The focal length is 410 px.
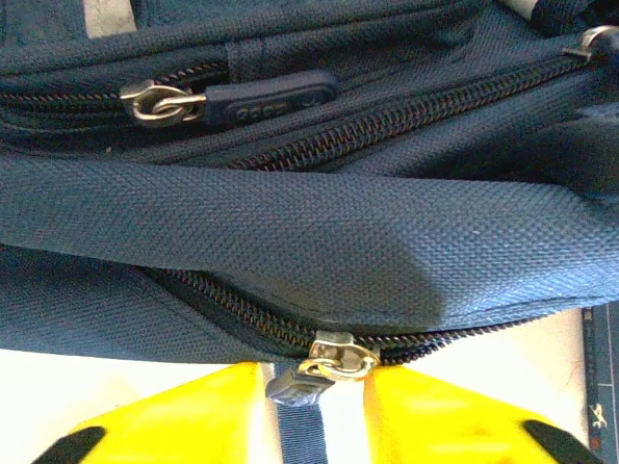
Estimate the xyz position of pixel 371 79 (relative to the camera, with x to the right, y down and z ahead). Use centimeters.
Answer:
(1.6, -3.9, 10.5)

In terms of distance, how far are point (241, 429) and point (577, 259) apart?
0.215ft

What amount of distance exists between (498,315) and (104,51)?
101mm

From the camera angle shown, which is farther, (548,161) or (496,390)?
(496,390)

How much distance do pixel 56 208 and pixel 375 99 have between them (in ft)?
0.23

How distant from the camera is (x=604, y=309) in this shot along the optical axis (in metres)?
0.25

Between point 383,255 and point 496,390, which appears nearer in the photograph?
point 383,255

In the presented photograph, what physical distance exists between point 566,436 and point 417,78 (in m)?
0.08

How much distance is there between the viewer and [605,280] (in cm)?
7.6

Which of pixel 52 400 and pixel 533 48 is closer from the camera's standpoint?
pixel 533 48

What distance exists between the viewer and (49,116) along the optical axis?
0.10 metres

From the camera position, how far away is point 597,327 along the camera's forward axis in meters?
0.25

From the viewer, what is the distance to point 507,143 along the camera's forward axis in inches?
3.74

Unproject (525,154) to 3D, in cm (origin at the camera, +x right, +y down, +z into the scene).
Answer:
(4.6, -1.7, 8.7)

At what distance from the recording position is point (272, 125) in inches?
3.72

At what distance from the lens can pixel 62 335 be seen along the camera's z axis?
0.322 feet

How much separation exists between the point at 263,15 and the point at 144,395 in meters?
0.20

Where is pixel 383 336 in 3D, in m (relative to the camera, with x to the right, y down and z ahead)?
(0.016, 0.023, 0.089)

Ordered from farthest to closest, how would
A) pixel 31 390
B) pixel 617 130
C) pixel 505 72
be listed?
pixel 31 390, pixel 505 72, pixel 617 130

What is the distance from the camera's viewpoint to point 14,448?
0.20m

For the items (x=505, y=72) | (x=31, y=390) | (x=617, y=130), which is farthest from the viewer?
(x=31, y=390)

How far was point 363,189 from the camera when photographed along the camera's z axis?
0.07m

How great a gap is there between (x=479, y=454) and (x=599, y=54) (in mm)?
96
